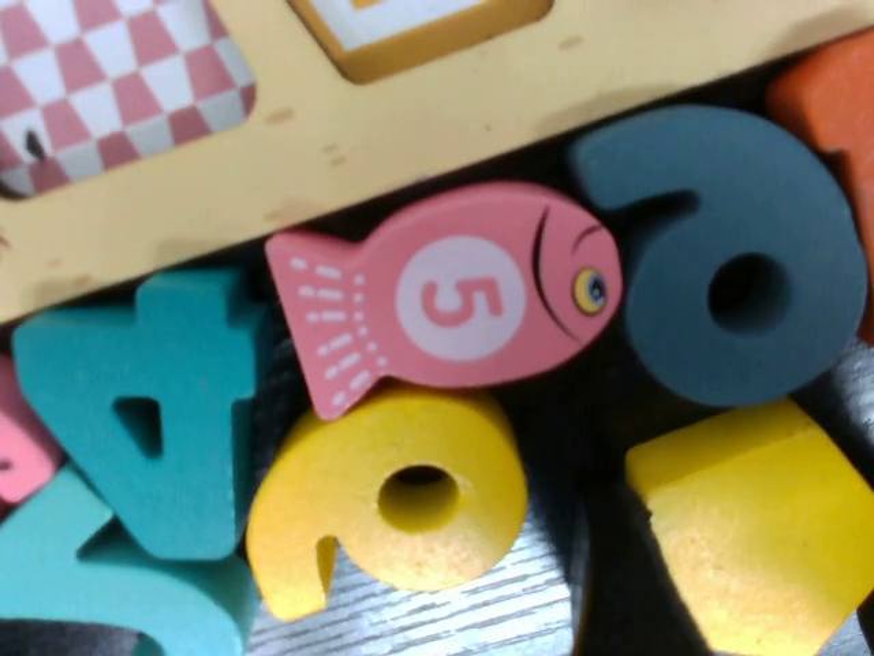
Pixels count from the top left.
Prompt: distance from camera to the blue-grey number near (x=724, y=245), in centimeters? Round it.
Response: 10 centimeters

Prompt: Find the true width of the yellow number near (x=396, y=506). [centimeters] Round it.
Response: 4 centimeters

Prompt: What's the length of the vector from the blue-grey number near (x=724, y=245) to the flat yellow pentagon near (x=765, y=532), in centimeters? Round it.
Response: 4 centimeters

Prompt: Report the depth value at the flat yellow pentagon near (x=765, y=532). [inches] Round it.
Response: 4 inches

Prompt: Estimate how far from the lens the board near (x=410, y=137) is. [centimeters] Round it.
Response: 10 centimeters

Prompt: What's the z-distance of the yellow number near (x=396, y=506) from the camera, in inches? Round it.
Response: 4 inches

